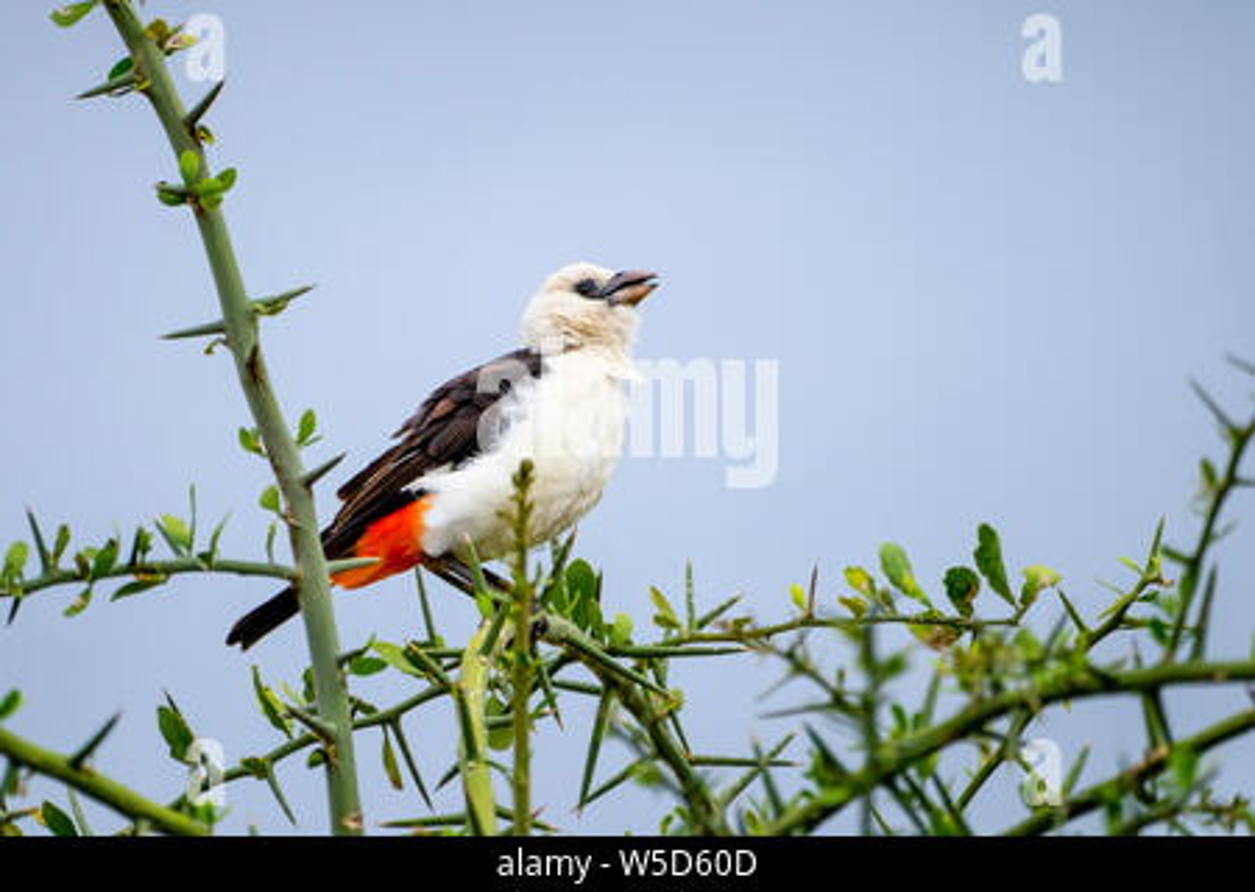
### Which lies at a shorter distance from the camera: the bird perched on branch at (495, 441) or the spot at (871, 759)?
The spot at (871, 759)

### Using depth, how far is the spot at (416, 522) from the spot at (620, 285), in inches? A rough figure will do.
5 inches

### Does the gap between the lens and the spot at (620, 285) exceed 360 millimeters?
Yes

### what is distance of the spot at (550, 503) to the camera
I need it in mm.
715 millimeters

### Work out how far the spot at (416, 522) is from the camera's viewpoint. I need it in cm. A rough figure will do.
72 centimeters

